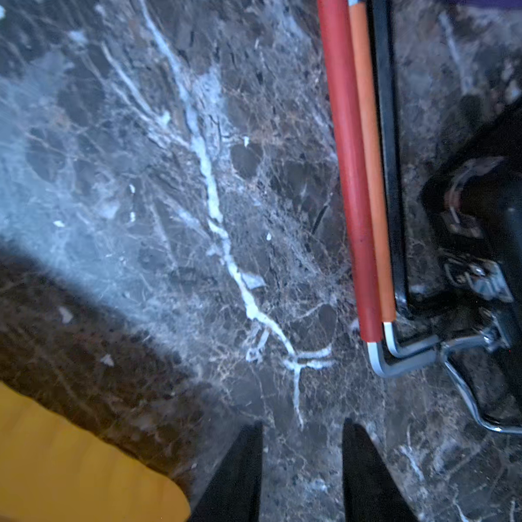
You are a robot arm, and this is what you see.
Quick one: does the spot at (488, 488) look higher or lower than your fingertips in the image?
Lower.
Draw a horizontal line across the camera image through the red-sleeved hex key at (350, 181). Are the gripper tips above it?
No.
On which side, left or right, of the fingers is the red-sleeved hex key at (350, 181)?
Right.
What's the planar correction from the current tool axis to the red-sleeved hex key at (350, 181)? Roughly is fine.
Right by 3 centimeters and up by 6 centimeters.
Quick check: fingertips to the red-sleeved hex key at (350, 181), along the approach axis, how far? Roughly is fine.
Around 10 centimeters.
